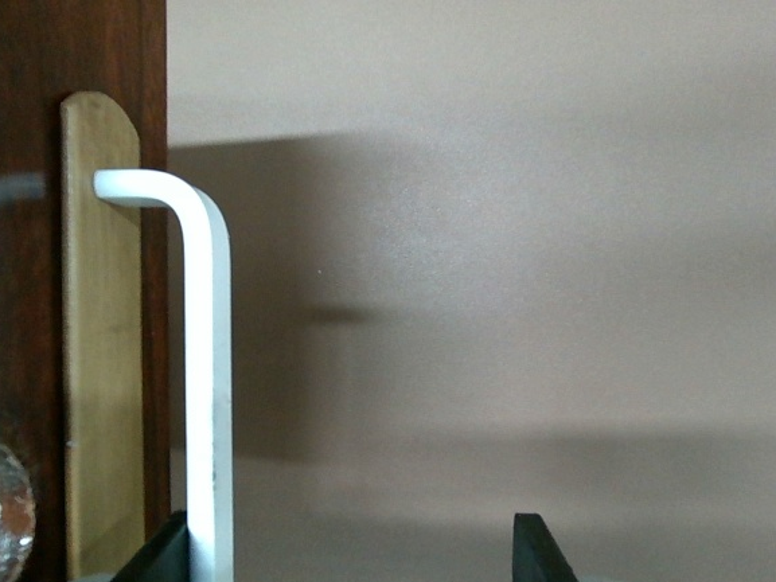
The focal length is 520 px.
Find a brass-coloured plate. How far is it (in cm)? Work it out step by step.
Pixel: (101, 140)
Edges: (100, 93), (105, 570)
Span in pixels = sqrt((105 - 100)^2 + (570 - 93)^2) = 477 px
Real span: about 13.3 cm
Depth = focal length * real span / span in pixels = 520 * 13.3 / 477 = 14.5 cm
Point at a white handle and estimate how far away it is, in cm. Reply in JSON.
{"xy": [119, 187], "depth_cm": 14.0}
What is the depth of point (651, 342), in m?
0.252
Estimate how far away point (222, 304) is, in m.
0.136
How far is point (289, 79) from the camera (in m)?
0.278
